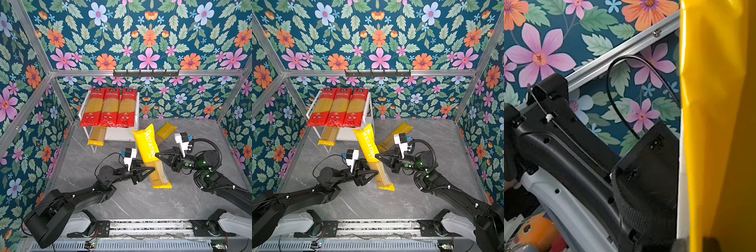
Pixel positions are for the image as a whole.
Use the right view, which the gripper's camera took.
the spot at pixel [511, 165] further than 70 cm from cam
(Y/N)
N
I want to know how far the spot at pixel [559, 217] is from the spot at pixel [508, 168]. Roughly is fine.
8 cm
Can you see whether the spot at pixel [619, 129] or the spot at pixel [559, 217] is farther from the camera?
the spot at pixel [619, 129]
I want to know how far the spot at pixel [539, 163] is from the camera. Roughly is fine.
42 cm
Distance of the spot at pixel [619, 129] relative to the spot at pixel [551, 17]? Roughly is fine.
27 cm
Now find how far the spot at pixel [586, 186] is from the spot at pixel [539, 163]. Roughly is fine.
7 cm
